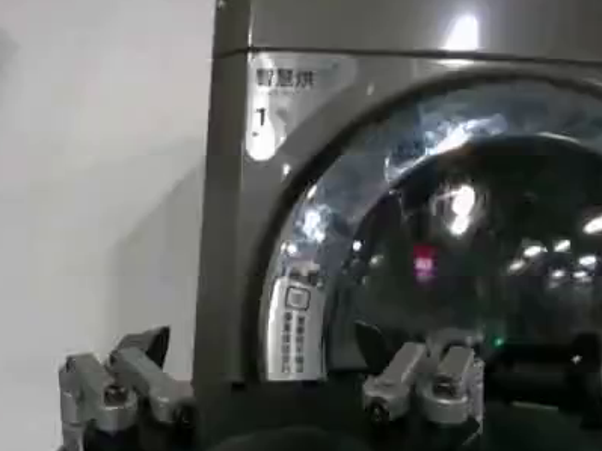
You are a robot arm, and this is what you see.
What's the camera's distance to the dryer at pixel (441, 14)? about 22.9 inches
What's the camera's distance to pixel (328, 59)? about 22.3 inches
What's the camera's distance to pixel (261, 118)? about 22.1 inches
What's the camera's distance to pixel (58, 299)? about 50.4 inches
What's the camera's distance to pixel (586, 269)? about 24.2 inches
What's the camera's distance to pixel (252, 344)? about 21.5 inches
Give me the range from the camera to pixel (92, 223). about 51.2 inches
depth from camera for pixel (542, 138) about 22.7 inches
